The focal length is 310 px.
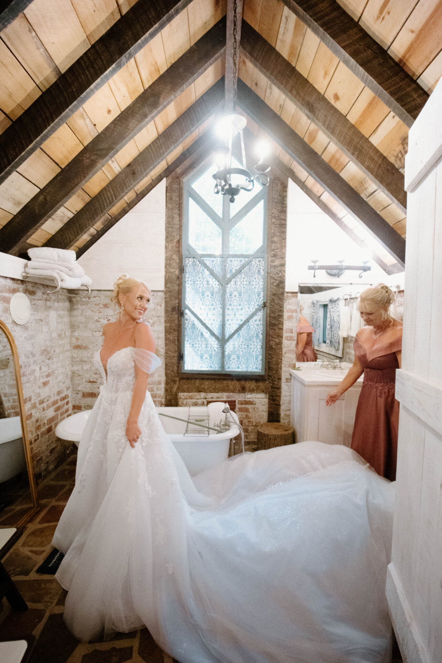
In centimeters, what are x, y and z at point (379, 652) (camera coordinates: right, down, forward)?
(68, 138, 132)

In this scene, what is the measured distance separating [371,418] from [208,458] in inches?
54.1

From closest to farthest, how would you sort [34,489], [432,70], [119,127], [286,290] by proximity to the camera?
[432,70] → [119,127] → [34,489] → [286,290]

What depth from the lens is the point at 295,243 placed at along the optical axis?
351cm

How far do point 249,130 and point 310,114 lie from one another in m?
1.43

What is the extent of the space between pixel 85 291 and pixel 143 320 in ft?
2.49

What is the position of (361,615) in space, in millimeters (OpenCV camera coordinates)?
(638, 1287, 1387)

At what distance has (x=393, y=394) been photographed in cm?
217

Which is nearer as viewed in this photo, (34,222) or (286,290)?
(34,222)

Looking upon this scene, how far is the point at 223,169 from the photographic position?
220cm

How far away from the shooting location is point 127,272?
3.54 meters

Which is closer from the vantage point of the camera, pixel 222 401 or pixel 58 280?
pixel 58 280

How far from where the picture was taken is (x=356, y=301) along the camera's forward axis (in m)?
3.21

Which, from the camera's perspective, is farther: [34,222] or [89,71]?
[34,222]

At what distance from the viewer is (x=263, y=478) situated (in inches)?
87.4

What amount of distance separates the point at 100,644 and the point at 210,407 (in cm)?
202

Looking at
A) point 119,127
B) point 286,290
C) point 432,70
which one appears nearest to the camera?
point 432,70

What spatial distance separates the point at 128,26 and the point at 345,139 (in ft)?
4.74

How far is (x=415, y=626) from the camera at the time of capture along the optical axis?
0.83 meters

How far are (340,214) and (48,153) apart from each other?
2.67 metres

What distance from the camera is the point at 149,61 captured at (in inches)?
79.0

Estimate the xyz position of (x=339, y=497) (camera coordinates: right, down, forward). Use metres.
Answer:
(0.66, 0.92, 1.71)

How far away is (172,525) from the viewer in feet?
5.37
